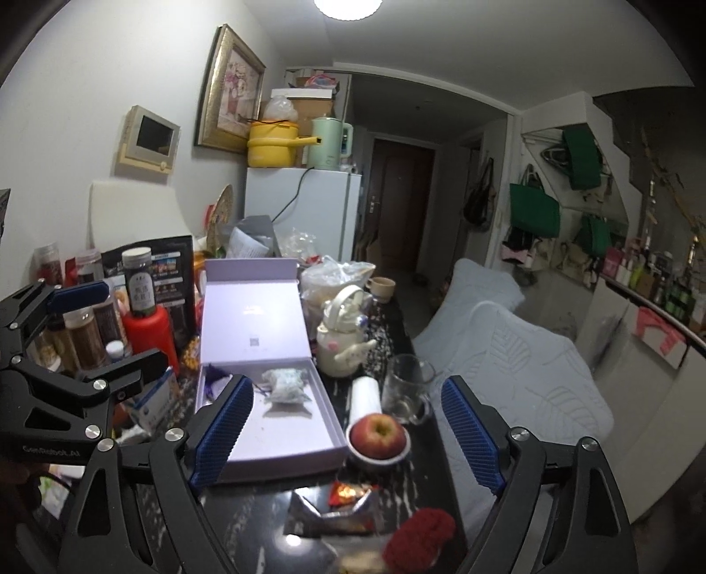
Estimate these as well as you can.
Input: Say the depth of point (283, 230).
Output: 1148 millimeters
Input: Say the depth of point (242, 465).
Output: 296 millimeters
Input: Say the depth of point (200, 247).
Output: 703 millimeters
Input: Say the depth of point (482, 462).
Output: 79 millimeters
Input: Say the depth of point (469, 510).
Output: 355 millimeters
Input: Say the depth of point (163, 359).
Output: 121 millimeters
